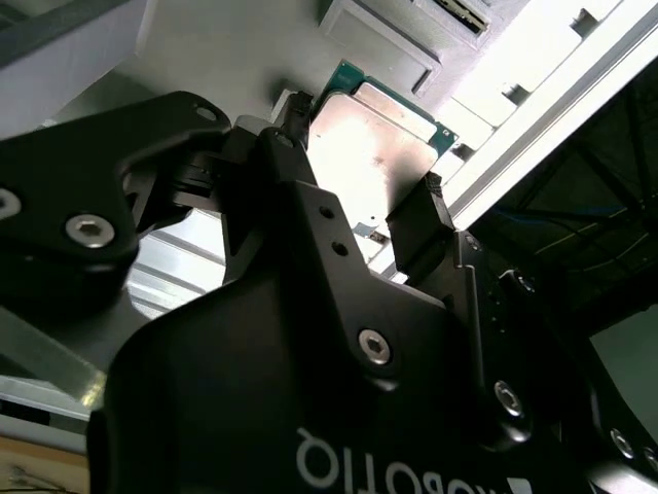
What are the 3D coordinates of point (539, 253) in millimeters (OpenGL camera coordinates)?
(707, -27, -1349)

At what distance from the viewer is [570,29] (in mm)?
194

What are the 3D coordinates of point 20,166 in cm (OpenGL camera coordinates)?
(-5.1, 1.3, -6.7)

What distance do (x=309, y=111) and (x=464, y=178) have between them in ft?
0.460

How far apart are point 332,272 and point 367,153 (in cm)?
8.4

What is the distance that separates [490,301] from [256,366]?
64 mm

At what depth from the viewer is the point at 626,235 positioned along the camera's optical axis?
1297mm

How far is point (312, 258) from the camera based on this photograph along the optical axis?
0.261 ft

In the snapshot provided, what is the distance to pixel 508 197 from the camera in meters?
1.188

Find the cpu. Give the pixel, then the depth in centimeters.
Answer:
(380, 135), 14.7 centimeters

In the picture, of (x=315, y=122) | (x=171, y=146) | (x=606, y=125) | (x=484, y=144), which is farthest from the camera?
(x=606, y=125)

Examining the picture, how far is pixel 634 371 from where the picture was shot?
1.050m

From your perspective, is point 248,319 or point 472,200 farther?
point 472,200

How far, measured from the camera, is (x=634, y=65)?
7.91 inches

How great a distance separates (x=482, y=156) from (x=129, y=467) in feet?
0.777

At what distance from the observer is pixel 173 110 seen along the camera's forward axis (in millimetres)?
101

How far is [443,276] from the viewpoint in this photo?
0.119 meters

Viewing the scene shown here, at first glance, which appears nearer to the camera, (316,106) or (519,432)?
(519,432)
